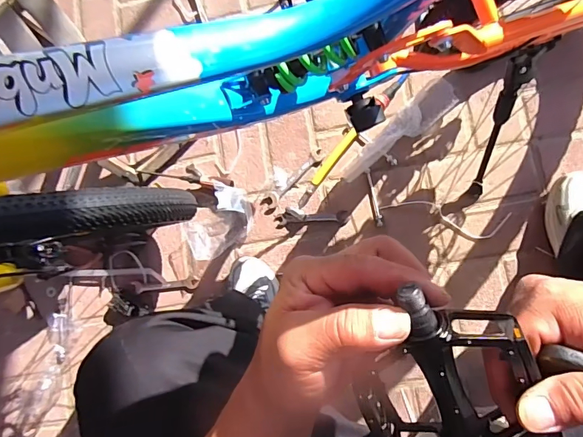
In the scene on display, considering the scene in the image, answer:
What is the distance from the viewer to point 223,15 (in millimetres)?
913

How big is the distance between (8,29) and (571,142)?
97.1cm

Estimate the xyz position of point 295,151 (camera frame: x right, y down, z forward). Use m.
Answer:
(0.010, -0.135, 0.856)

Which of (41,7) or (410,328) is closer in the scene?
(410,328)

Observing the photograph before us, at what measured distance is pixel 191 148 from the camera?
903 millimetres

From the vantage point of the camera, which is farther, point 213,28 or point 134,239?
point 134,239

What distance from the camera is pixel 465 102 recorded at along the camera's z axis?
2.608 ft

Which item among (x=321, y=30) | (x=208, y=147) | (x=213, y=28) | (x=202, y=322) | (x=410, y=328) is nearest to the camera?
(x=410, y=328)

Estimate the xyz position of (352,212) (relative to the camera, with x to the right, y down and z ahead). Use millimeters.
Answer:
(118, -11, 822)

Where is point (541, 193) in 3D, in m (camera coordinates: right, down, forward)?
(0.452, -0.046, 0.747)

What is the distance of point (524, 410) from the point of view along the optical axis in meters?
0.214

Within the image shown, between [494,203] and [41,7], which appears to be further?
[494,203]

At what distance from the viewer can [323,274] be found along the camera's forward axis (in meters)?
0.248

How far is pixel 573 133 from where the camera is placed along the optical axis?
0.747 m

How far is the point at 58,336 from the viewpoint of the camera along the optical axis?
0.931 metres

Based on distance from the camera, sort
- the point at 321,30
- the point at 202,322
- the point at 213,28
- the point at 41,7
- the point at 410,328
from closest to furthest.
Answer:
the point at 410,328
the point at 213,28
the point at 321,30
the point at 202,322
the point at 41,7

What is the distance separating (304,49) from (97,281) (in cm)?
78.3

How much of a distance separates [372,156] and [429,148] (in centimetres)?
11.1

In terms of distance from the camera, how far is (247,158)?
877 mm

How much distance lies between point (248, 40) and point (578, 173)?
26.68 inches

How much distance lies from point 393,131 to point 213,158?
1.219 feet

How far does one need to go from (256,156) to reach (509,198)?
0.491 meters

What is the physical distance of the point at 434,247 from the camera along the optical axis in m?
0.785
